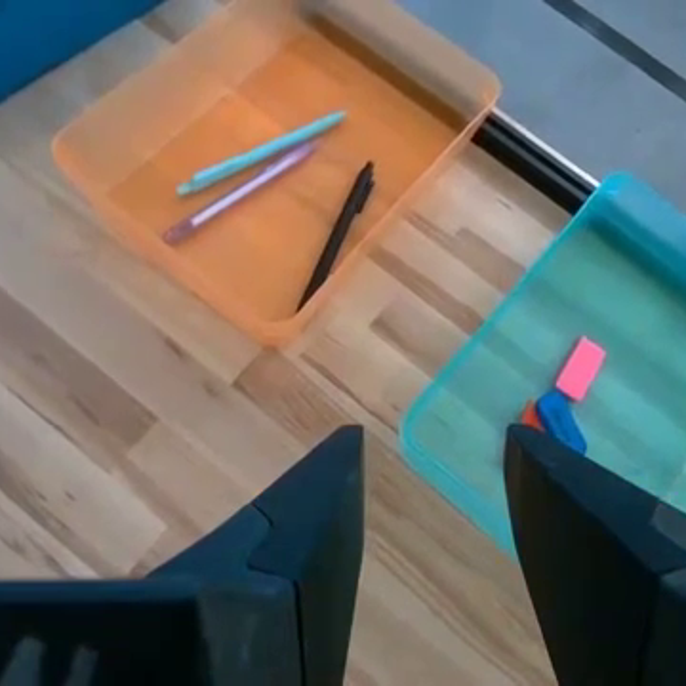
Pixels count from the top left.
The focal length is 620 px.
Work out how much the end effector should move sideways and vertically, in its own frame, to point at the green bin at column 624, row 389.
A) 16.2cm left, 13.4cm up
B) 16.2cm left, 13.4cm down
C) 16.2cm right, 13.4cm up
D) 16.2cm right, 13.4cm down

D) 16.2cm right, 13.4cm down

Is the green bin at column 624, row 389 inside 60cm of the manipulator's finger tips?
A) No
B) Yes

B) Yes

